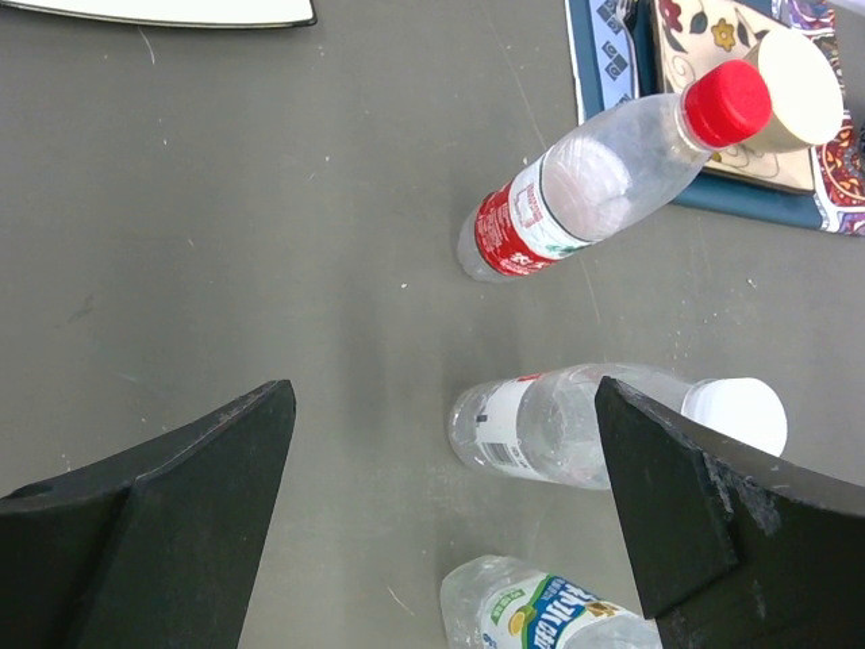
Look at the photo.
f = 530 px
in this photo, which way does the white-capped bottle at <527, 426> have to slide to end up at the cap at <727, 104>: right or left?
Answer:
right
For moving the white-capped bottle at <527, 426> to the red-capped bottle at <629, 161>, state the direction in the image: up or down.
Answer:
up
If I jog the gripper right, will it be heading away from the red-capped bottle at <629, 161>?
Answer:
no
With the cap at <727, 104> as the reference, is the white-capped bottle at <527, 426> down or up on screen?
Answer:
down
